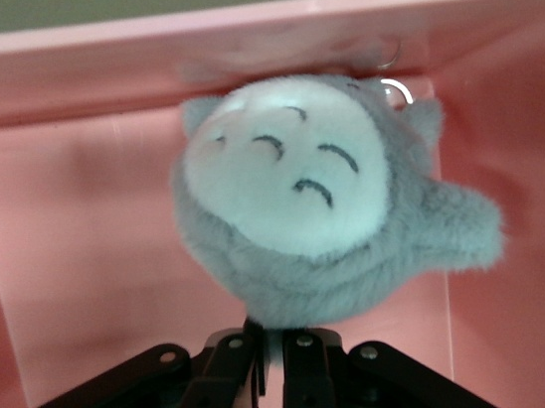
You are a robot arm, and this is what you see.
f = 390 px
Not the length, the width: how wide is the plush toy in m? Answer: Around 0.081 meters across.
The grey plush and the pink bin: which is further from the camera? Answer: Looks like the pink bin.
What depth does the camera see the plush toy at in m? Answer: It's roughly 0.103 meters from the lens.
